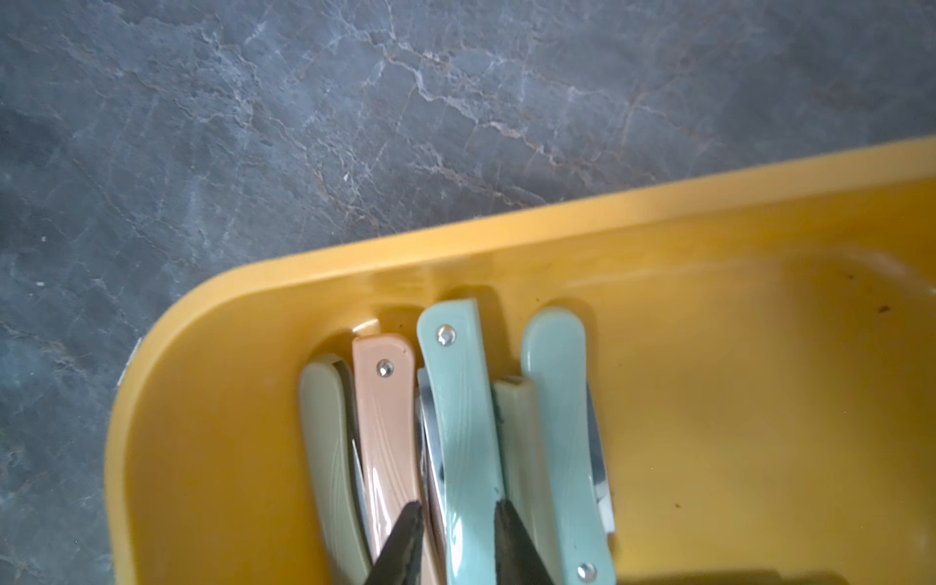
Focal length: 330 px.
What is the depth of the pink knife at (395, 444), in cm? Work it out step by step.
Physical size ≈ 2.1 cm
Endpoints: (361, 447), (420, 442)
Size in pixels = √((420 - 361)² + (447 - 442)²) = 59 px
Depth = focal length · physical size / size in pixels = 330 · 2.1 / 59 = 11.7 cm
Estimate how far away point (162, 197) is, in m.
0.151
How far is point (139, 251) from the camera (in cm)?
15.4
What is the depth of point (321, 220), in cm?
14.1
